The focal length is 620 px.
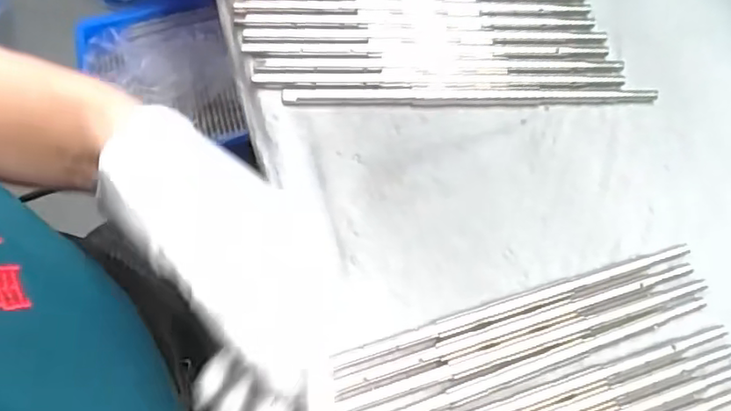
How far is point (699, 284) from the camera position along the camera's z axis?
32.2 centimetres

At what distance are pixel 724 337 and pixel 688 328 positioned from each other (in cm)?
1.8

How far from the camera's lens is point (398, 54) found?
14.33 inches

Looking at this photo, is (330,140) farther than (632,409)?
Yes

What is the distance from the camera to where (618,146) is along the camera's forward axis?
1.159ft

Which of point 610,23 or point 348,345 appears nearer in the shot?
point 348,345

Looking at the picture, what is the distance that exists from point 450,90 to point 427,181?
0.059 metres

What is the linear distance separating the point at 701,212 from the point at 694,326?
63 mm

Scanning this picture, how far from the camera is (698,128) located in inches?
14.03

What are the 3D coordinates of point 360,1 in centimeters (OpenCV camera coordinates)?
(-0.3, -12.3, 37.4)

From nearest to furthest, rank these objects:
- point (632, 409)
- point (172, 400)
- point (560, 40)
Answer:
point (172, 400) < point (632, 409) < point (560, 40)

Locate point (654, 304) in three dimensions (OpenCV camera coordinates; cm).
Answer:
(14.8, 5.1, 31.7)

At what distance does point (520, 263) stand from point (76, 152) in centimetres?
22.2

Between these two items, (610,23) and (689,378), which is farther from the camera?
(610,23)

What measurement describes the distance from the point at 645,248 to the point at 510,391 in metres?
0.108

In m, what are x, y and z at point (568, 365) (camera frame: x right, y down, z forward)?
(0.100, 0.079, 0.305)

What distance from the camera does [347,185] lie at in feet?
1.115

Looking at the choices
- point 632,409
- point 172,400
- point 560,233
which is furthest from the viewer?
point 560,233

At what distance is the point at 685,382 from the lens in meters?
0.305

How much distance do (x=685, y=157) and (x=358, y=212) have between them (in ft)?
0.616

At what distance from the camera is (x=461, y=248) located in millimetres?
332

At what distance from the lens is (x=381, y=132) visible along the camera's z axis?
1.158ft

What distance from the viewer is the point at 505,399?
11.78 inches
